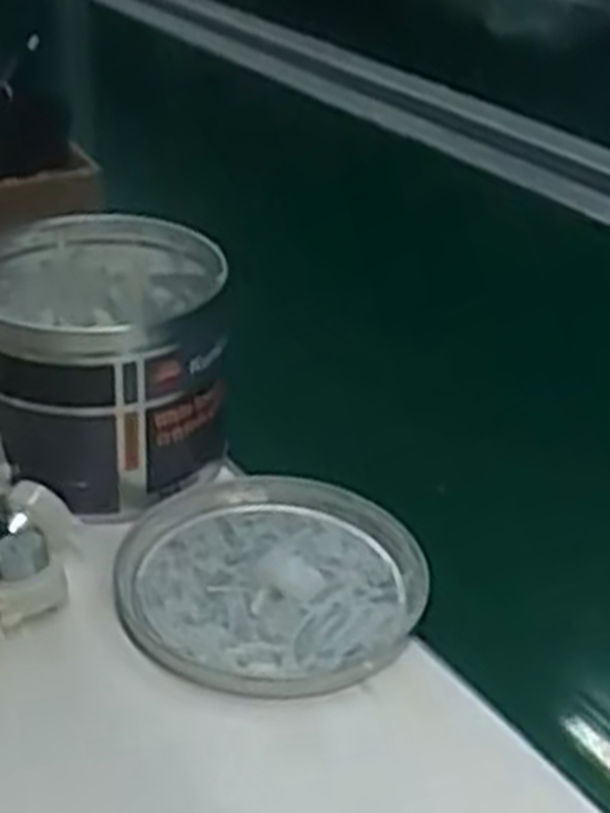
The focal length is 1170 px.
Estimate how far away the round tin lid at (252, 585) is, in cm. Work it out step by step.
Endpoints: (113, 585), (431, 585)
True size: about 13.9 cm
Size in the image = 431 - 113 = 318 px
Distance = focal length * true size / size in the image = 1170 * 13.9 / 318 = 51.1 cm
